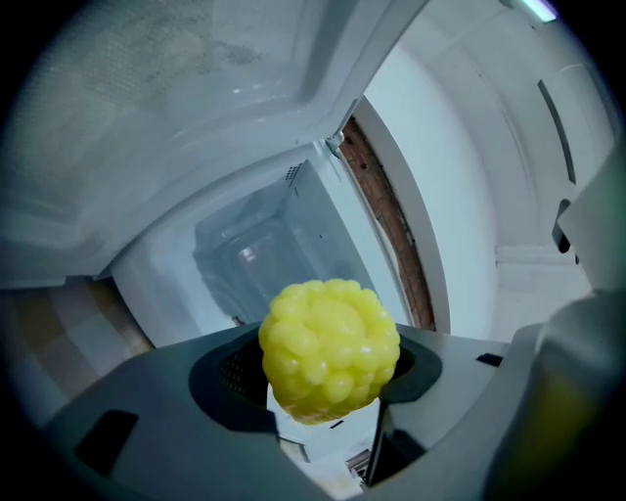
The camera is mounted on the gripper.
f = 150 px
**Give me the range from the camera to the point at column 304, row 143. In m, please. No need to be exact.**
It's roughly 0.10 m from the lens.

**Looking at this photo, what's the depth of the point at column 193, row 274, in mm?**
It's roughly 179 mm from the lens.

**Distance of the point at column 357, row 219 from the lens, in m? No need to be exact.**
Maybe 0.13 m.

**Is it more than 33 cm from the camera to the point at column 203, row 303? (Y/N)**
N

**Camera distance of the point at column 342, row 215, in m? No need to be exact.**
Depth: 0.13 m.

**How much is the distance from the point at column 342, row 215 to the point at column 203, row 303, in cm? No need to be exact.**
About 22 cm apart.

